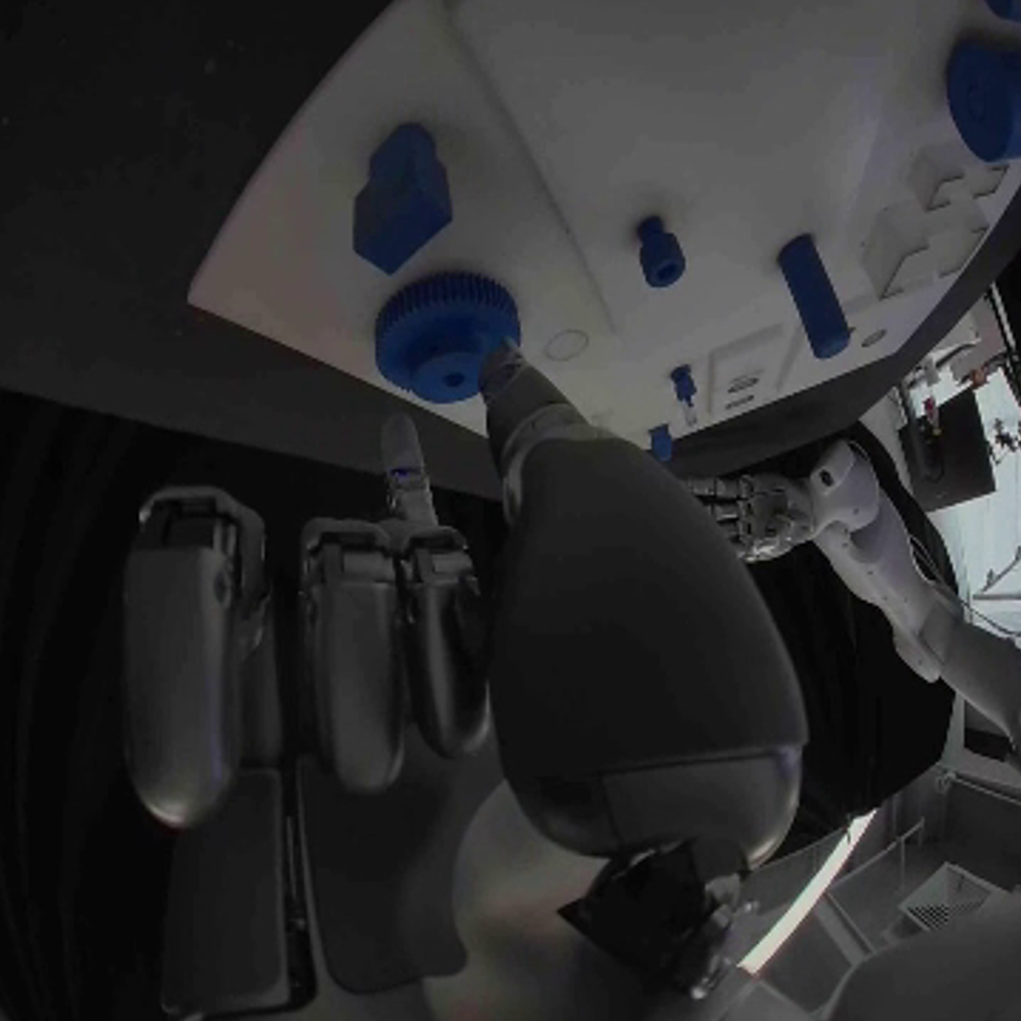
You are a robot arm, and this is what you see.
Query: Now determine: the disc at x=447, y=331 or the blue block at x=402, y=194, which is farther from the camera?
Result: disc
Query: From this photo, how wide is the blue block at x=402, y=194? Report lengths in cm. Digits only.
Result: 2.6
